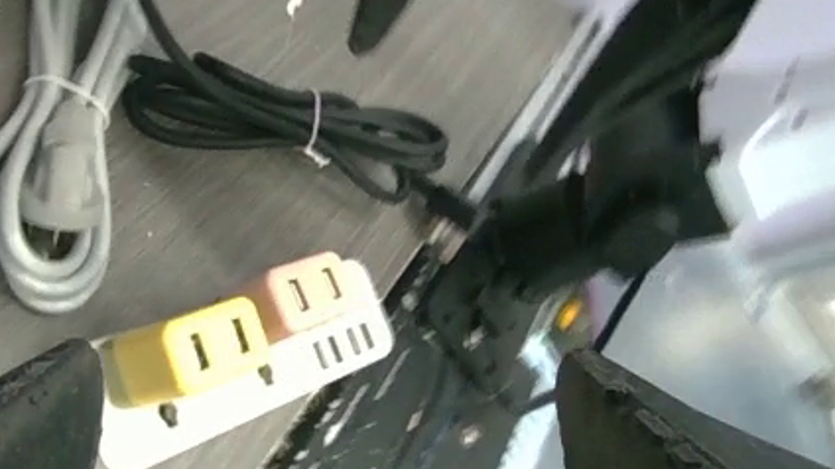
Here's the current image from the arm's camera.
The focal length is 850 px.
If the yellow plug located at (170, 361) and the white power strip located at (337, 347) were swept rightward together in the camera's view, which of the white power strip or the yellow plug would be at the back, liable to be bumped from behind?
the yellow plug
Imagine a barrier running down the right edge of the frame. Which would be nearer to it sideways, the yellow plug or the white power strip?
the white power strip
